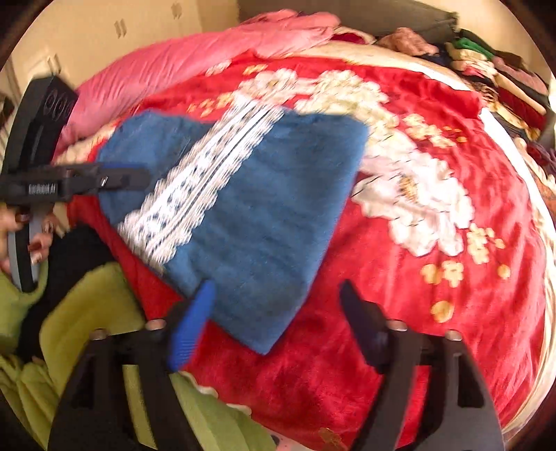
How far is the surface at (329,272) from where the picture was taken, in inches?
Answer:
5.5 inches
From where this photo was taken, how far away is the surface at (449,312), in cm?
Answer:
10.8 centimetres
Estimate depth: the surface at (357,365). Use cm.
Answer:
10.8 centimetres
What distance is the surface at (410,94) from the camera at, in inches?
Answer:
12.4 inches
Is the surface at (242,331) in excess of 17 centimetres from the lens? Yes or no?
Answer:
no
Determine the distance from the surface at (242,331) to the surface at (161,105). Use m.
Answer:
0.512 metres
